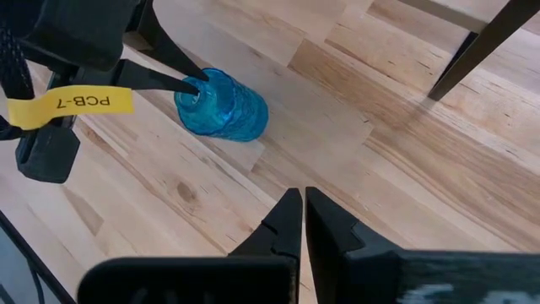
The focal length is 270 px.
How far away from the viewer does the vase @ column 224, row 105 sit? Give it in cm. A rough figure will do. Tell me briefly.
From the viewpoint of this photo, the vase @ column 224, row 105 is 23 cm away.
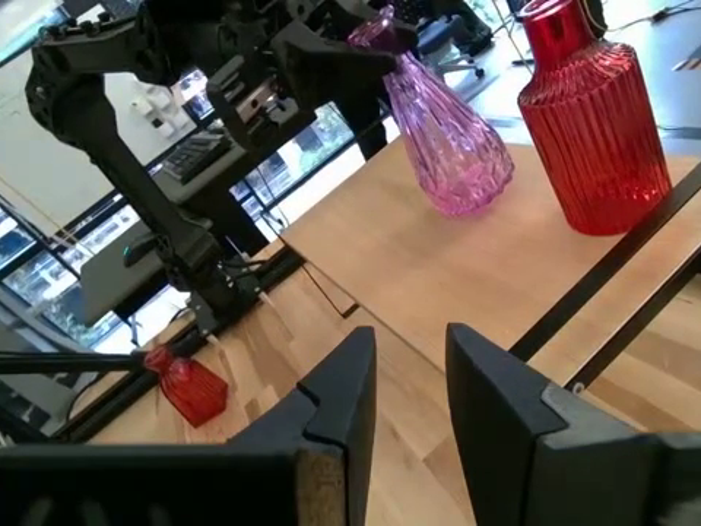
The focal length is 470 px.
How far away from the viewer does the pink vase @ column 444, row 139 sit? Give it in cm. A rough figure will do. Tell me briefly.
From the viewpoint of this photo, the pink vase @ column 444, row 139 is 33 cm away.
